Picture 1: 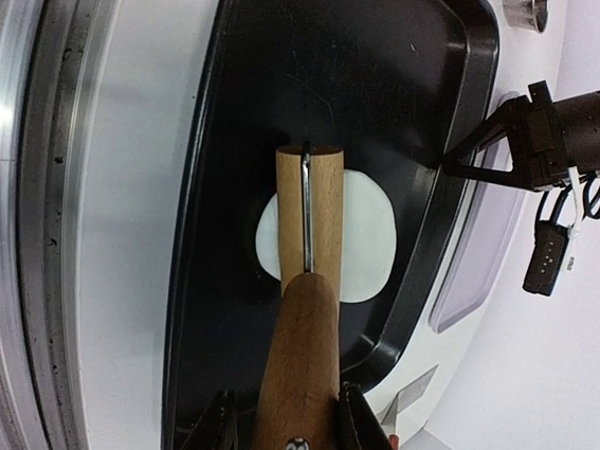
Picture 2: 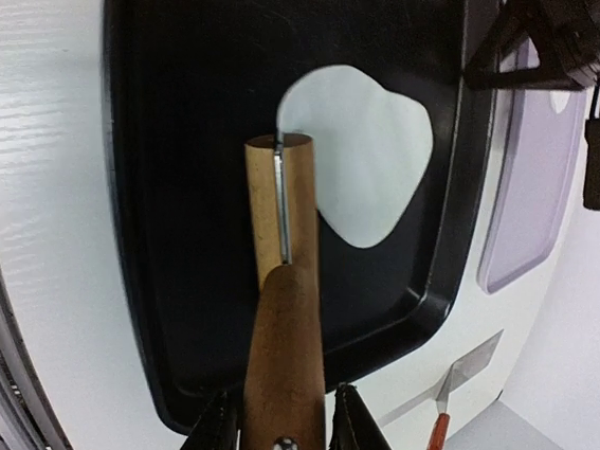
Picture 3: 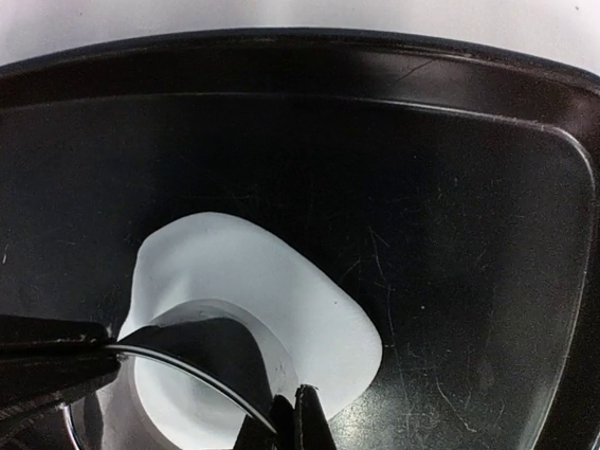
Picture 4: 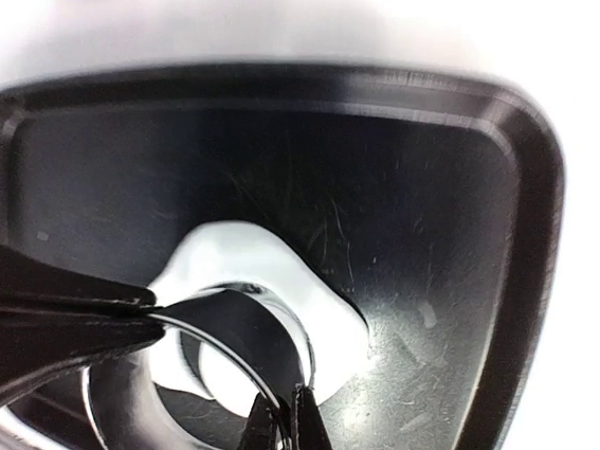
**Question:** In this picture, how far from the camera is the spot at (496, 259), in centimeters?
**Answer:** It's 15.8 cm away.

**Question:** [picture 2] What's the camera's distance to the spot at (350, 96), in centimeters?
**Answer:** Roughly 18.2 cm.

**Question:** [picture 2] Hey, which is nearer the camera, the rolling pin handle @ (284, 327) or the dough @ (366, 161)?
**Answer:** The rolling pin handle, it seems.

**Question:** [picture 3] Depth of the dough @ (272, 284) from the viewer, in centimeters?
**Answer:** It's roughly 12.2 cm from the lens.

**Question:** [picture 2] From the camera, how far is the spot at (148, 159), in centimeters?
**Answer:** It's 14.3 cm away.

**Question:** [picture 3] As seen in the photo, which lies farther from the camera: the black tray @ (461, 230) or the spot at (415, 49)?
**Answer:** The farther one is the black tray @ (461, 230).

